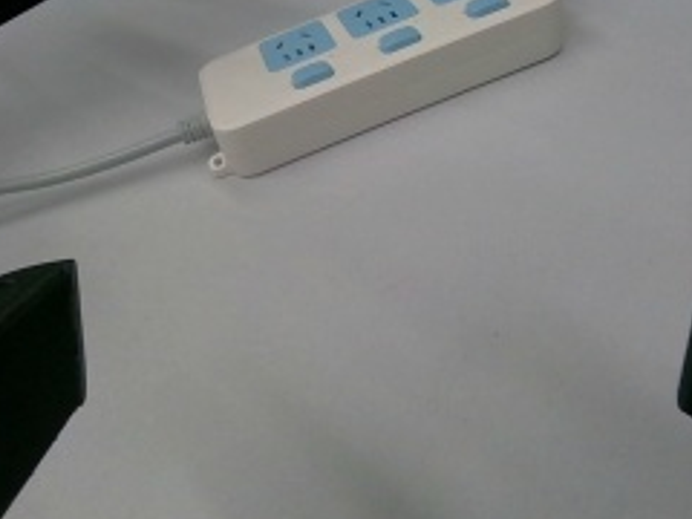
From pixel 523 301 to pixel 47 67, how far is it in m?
0.376

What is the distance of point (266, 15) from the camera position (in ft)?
1.265

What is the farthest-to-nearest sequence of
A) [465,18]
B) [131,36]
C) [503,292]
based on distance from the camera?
[131,36] > [465,18] > [503,292]

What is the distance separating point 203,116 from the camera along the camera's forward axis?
29.7 cm

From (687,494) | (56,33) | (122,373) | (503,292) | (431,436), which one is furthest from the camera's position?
(56,33)

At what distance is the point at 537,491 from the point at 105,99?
32.4cm

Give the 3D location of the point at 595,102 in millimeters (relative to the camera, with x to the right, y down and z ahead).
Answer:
(102, -64, 258)

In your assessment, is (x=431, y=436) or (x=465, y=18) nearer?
(x=431, y=436)

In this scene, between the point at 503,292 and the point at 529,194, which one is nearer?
the point at 503,292

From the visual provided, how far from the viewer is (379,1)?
30.0 cm

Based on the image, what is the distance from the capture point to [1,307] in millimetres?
78

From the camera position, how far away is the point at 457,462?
0.180m

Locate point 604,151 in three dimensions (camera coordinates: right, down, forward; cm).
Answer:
(9.7, -4.1, 24.0)

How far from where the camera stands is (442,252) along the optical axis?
0.229m

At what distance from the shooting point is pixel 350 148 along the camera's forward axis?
0.280m

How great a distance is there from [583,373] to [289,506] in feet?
0.308

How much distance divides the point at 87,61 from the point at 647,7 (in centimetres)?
34.0

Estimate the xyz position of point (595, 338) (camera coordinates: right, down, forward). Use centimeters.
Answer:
(7.5, 2.4, 19.3)

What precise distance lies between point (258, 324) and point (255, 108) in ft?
0.319

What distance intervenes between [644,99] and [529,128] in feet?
0.149

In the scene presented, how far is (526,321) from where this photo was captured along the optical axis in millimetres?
203

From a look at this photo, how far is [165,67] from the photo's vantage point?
0.378 metres

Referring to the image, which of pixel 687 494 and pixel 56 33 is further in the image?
pixel 56 33
